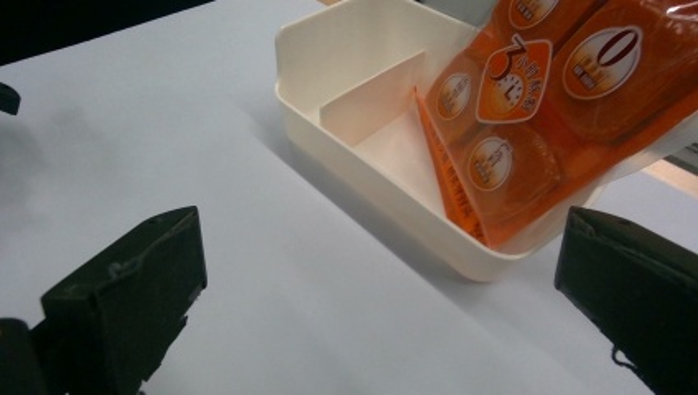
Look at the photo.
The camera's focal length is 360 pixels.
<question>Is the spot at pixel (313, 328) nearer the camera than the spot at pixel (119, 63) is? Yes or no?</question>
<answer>Yes.</answer>
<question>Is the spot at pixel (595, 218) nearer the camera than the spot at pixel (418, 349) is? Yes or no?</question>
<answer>Yes.</answer>
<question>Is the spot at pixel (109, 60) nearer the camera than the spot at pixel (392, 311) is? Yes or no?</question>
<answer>No.</answer>
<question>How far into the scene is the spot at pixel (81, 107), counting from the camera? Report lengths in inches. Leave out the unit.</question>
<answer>14</answer>
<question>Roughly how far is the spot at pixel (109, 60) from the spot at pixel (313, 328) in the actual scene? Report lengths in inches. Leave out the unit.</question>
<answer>15</answer>
